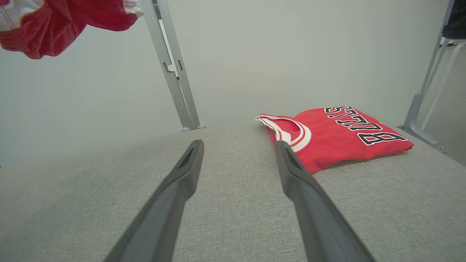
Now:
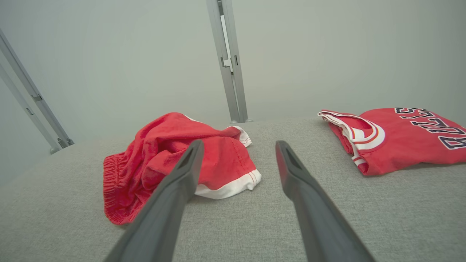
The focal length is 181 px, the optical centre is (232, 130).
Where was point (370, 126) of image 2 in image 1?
[299, 128]
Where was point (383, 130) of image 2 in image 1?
[310, 131]
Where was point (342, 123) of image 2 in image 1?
[275, 126]
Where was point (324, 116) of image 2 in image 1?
[260, 120]
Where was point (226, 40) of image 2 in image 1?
[167, 45]
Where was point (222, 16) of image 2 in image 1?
[160, 21]
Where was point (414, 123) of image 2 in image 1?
[339, 121]
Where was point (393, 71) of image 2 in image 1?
[328, 72]
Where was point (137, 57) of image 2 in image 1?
[68, 65]
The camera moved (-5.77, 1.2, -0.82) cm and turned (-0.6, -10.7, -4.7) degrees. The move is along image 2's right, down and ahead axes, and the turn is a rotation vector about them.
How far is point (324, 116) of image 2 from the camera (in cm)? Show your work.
In image 1: (260, 120)
Lens distortion: small
Without the rotation = (260, 120) rotated by (0.6, 10.7, 4.7) degrees = (297, 121)
Disparity in x = 297 - 324 = -27 px
Pixels from centre = 297 - 232 = 65 px
Depth = (focal length · move right - pixels from centre · move ahead) / disparity = (181 · (-5.77) - 65 · (-0.82)) / (-27) = (-1044.37 - (-53.3)) / (-27) = -991.07 / (-27) = 36.7 cm
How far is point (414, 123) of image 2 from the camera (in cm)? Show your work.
In image 1: (339, 121)
Lens distortion: too large to triangulate
Depth by eye ≈ 29.8 cm
